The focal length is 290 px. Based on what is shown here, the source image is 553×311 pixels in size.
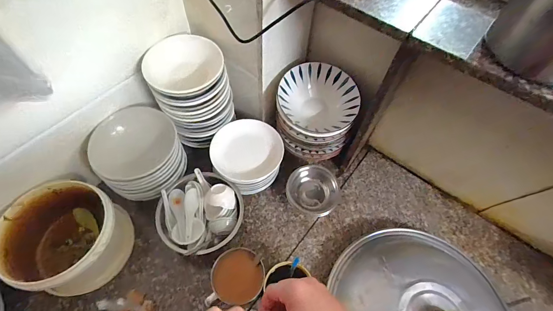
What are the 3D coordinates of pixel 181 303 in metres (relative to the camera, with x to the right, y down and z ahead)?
(-0.201, 0.313, 0.619)

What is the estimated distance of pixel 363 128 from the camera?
2.073 feet

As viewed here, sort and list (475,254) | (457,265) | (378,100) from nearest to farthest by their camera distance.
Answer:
(378,100), (457,265), (475,254)

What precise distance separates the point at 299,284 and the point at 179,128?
476mm

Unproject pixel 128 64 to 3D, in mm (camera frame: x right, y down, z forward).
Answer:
(-326, -201, 643)

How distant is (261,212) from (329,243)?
0.602 ft

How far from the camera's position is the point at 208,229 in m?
0.684

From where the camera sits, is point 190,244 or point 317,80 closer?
point 190,244

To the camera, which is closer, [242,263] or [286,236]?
[242,263]

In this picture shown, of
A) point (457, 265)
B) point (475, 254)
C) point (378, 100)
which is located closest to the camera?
point (378, 100)

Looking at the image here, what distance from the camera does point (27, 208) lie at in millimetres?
612

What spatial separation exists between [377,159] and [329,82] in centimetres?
26.8

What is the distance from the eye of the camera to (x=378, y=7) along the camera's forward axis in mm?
453

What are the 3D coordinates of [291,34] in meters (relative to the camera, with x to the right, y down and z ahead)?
(0.034, -0.275, 0.659)

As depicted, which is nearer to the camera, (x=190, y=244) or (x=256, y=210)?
(x=190, y=244)

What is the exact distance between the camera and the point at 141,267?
65.9 centimetres

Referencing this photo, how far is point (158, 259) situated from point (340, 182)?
49.0 cm

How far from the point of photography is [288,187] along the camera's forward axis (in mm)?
716

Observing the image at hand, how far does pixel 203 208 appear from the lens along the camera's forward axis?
2.256 feet

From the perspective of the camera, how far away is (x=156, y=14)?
62.3 centimetres

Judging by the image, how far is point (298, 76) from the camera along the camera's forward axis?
0.701m

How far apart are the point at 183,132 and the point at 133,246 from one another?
11.44 inches

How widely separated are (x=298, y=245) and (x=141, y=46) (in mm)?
574
